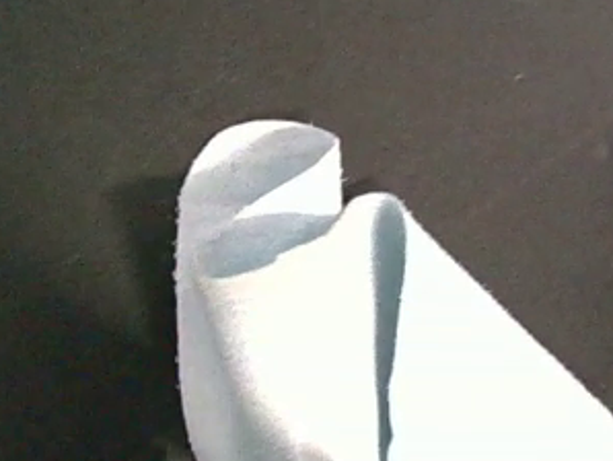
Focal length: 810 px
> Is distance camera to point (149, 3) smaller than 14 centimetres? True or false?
true
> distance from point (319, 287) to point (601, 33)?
6.6 centimetres
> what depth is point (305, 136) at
9.9 centimetres
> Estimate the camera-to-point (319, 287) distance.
9.2 centimetres
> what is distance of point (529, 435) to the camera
11.0 centimetres
